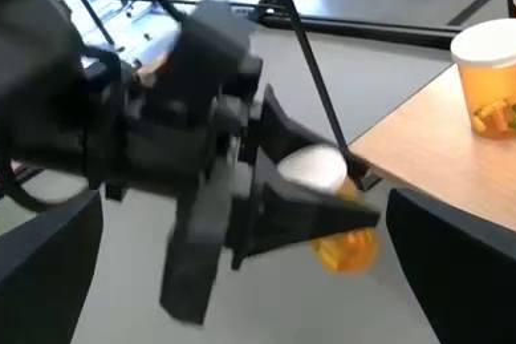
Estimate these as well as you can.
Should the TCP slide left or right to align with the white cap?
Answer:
Right.
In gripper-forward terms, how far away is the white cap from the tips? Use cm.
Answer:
~11.7 cm.
